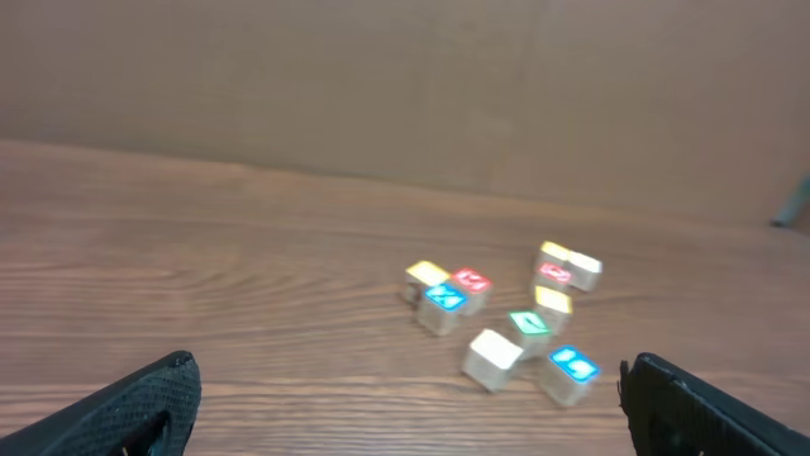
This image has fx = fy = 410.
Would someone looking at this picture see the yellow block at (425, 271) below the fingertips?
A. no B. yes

A.

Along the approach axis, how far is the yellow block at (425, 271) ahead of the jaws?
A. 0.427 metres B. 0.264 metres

B.

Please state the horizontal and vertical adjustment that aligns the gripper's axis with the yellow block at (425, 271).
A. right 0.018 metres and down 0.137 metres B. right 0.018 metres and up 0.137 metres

A.

